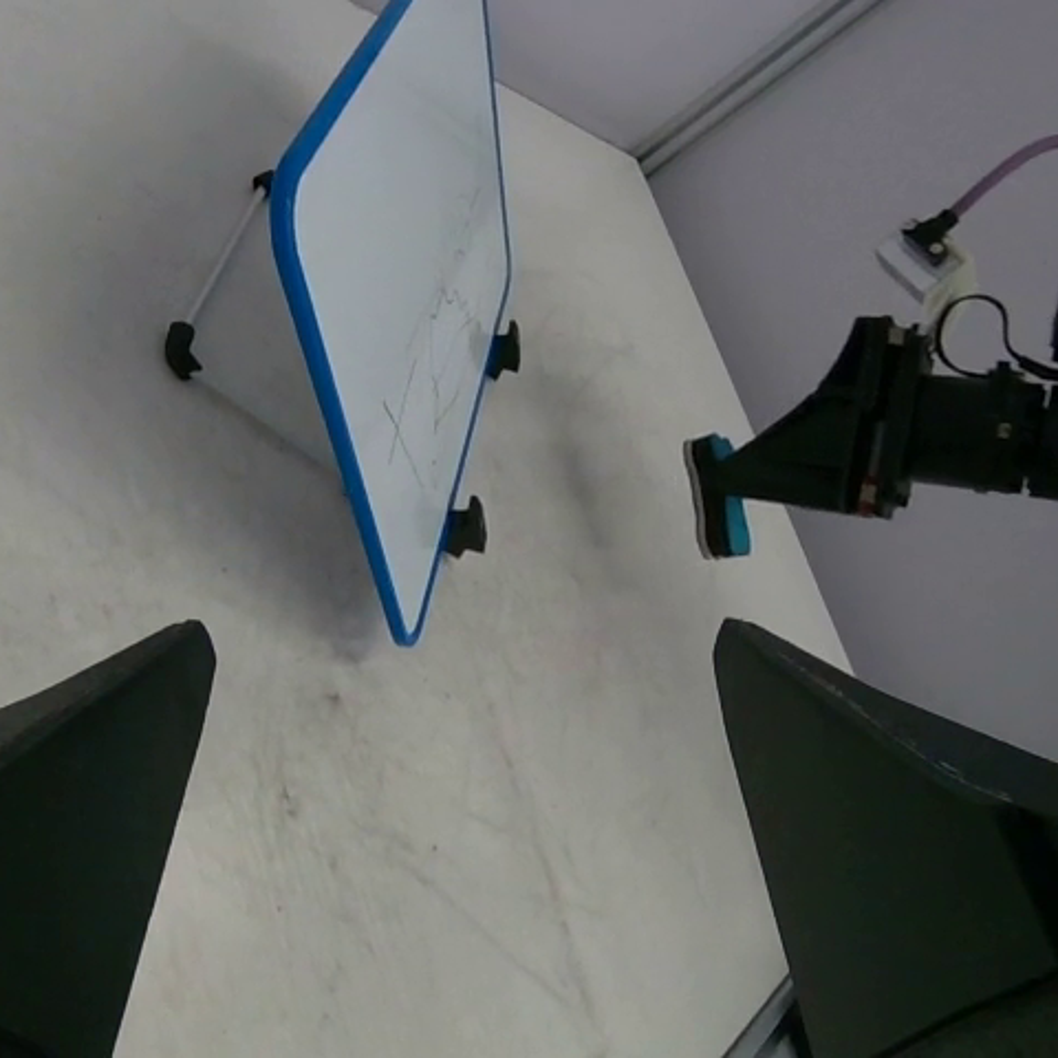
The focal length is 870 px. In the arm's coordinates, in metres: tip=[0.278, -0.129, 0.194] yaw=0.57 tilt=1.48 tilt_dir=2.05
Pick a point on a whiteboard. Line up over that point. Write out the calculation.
Whiteboard: pixel (389, 225)
Spot straight below the gripper: (57, 832)
Gap right in the image ~ 0.023 m
Gap up in the image ~ 0.193 m
Image right, in the arm's axes = (cos(yaw), sin(yaw)) = (cos(0.57), sin(0.57)) = (0.842, 0.540)
Image up, in the arm's axes = (-sin(yaw), cos(yaw)) = (-0.540, 0.842)
Move = gap right * image right + gap up * image up = 0.023 * (0.842, 0.540) + 0.193 * (-0.540, 0.842) = (-0.085, 0.175) m
New position = tip + move = (0.278, -0.129) + (-0.085, 0.175) = (0.193, 0.046) m
Distance to move = sqrt((-0.085)**2 + 0.175**2) = 0.195 m
Already lined up (within 0.02 m)? 0.195 >= 0.02, so no
